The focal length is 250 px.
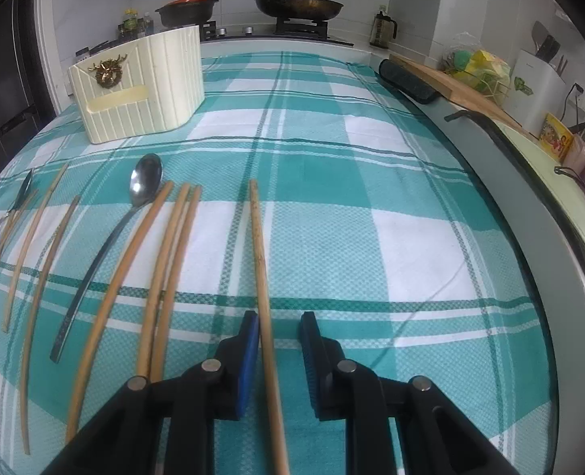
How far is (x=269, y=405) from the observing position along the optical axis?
0.094 meters

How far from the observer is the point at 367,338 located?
119mm

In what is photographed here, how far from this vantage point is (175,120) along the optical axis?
24.3 cm

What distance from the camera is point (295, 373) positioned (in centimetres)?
10.6

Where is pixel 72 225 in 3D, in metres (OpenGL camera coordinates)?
(-0.189, 0.015, -0.150)

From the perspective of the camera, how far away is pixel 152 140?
23.4 cm

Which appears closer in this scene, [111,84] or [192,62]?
[111,84]

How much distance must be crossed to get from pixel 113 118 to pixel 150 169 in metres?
0.146

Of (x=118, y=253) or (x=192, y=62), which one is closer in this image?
(x=118, y=253)

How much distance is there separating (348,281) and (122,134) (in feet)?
0.997

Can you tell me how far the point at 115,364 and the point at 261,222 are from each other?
12.7cm

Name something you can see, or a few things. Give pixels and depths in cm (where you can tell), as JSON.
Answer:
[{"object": "red pot", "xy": [187, 9]}, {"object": "dark-handled spoon", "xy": [122, 224], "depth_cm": 15.4}, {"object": "cutting board", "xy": [454, 91], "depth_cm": 24.6}, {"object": "holder", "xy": [138, 83], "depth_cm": 18.9}, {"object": "wok", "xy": [298, 5]}]

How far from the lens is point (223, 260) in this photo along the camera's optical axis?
14.4 centimetres

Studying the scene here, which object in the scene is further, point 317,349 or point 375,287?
point 375,287

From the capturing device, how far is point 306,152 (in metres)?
0.224

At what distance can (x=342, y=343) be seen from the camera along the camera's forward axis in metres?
0.117

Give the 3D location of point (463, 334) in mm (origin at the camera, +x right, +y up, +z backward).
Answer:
(109, -59, -119)

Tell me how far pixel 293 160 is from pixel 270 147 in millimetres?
31
